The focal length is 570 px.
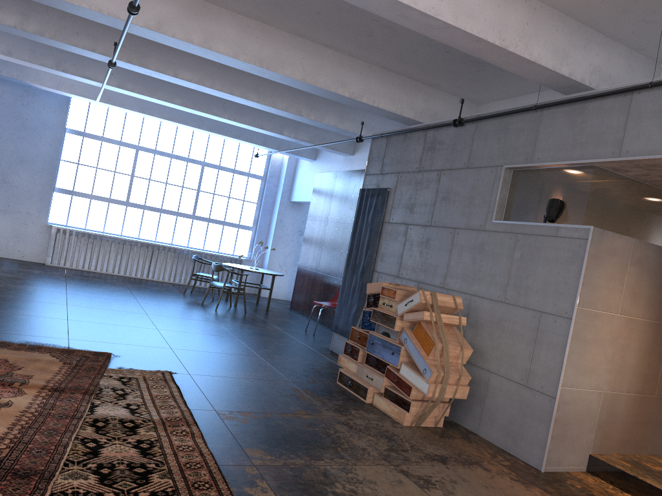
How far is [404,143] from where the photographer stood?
25.8 ft

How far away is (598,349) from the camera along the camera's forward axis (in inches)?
199

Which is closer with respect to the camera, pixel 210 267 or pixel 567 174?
pixel 567 174

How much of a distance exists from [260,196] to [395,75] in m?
7.67

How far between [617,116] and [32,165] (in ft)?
38.4

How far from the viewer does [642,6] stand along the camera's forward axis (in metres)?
4.69

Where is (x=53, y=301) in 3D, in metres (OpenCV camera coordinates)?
(-4.37, 0.59, 8.30)

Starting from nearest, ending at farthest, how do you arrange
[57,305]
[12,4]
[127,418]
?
[127,418] → [12,4] → [57,305]

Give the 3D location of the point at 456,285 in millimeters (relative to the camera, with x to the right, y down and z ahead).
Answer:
(1122, 280, 6333)

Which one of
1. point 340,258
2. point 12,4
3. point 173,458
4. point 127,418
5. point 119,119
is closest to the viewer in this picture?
point 173,458

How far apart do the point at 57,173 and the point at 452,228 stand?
9.76m

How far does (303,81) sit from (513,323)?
3.85 metres

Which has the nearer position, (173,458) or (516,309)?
(173,458)

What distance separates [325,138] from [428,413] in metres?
7.15

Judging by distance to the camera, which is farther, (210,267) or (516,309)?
(210,267)

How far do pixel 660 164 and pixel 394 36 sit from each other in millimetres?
3156

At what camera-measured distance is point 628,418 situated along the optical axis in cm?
534

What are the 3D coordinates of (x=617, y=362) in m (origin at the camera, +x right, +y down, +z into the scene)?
(2.37, 0.93, 5.19)

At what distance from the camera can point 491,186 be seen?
241 inches

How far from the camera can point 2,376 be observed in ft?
14.8

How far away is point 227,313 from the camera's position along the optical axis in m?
10.4

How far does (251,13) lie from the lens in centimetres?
648

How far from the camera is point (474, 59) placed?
21.4 feet
